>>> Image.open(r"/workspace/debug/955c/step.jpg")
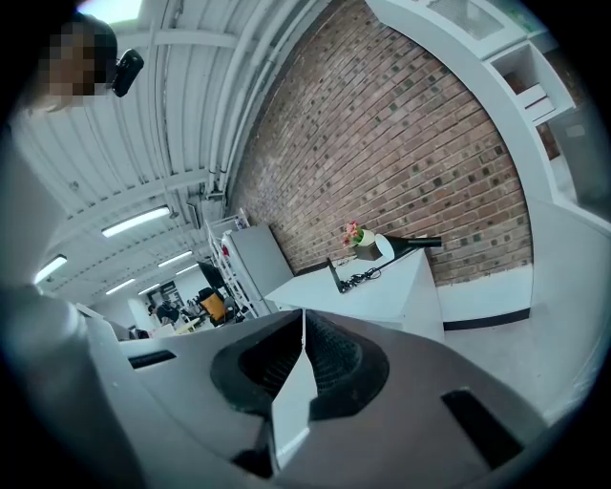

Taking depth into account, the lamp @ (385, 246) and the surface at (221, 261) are 2.75 m apart.
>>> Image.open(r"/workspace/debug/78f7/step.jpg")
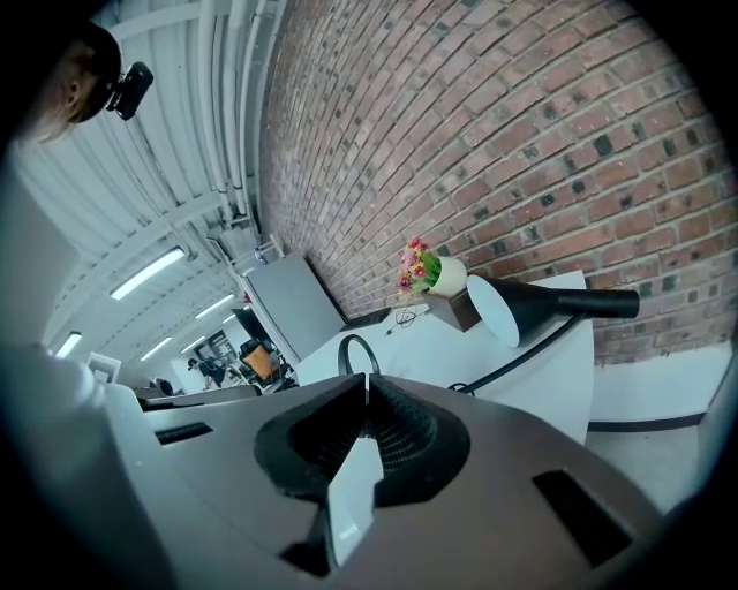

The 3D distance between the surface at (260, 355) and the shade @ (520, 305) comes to 3.28 m.
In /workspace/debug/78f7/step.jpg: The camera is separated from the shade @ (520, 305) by 0.21 m.
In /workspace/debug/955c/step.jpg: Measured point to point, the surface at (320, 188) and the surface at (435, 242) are 0.87 m apart.
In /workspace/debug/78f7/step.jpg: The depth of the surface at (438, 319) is 0.53 m.
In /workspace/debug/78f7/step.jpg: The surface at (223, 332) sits 4.32 m from the camera.
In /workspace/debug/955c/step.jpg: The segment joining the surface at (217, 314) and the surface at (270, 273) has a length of 1.88 m.
